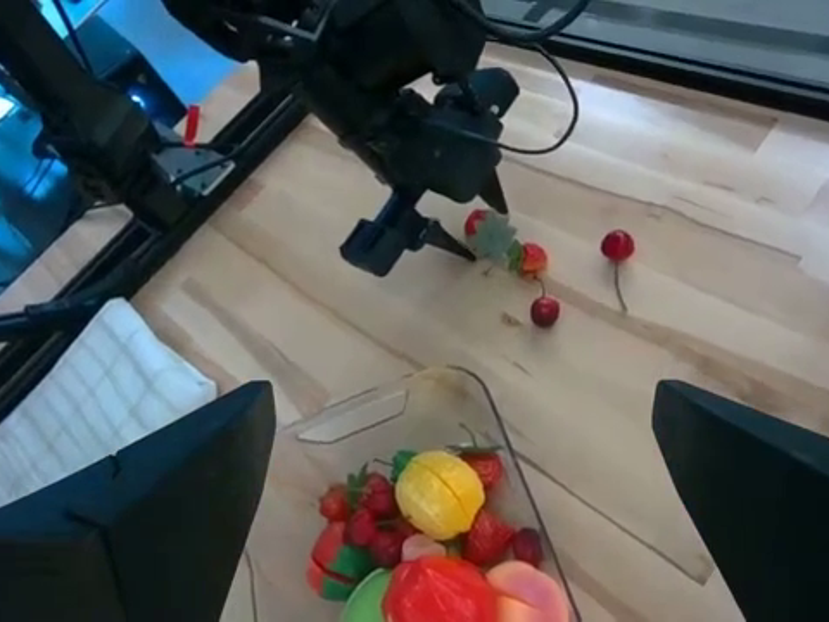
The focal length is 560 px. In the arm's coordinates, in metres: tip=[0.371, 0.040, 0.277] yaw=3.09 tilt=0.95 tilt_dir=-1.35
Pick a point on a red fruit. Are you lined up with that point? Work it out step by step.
Red fruit: pixel (489, 536)
Going straight down, the gripper lands at: (609, 567)
Error right in the image ≈ -0.066 m
Error up in the image ≈ 0.017 m
Image right, in the arm's axes = (cos(yaw), sin(yaw)) = (cos(3.09), sin(3.09)) = (-0.999, 0.052)
Image up, in the arm's axes = (-sin(yaw), cos(yaw)) = (-0.052, -0.999)
Move = error right × image right + error up × image up = -0.066 × (-0.999, 0.052) + 0.017 × (-0.052, -0.999) = (0.065, -0.020) m
Goal = tip + move = (0.371, 0.040) + (0.065, -0.020) = (0.436, 0.020) m
Length of the move = √(0.065² + (-0.020)²) = 0.068 m
Lined up (within 0.02 m)? 0.068 ≥ 0.02, so no
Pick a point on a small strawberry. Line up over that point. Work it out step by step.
Small strawberry: pixel (363, 524)
Going straight down, the gripper lands at: (609, 567)
Error right in the image ≈ -0.142 m
Error up in the image ≈ 0.025 m
Image right, in the arm's axes = (cos(yaw), sin(yaw)) = (cos(3.09), sin(3.09)) = (-0.999, 0.052)
Image up, in the arm's axes = (-sin(yaw), cos(yaw)) = (-0.052, -0.999)
Move = error right × image right + error up × image up = -0.142 × (-0.999, 0.052) + 0.025 × (-0.052, -0.999) = (0.141, -0.032) m
Goal = tip + move = (0.371, 0.040) + (0.141, -0.032) = (0.512, 0.008) m
Length of the move = √(0.141² + (-0.032)²) = 0.145 m
Already lined up (within 0.02 m)? 0.145 ≥ 0.02, so no
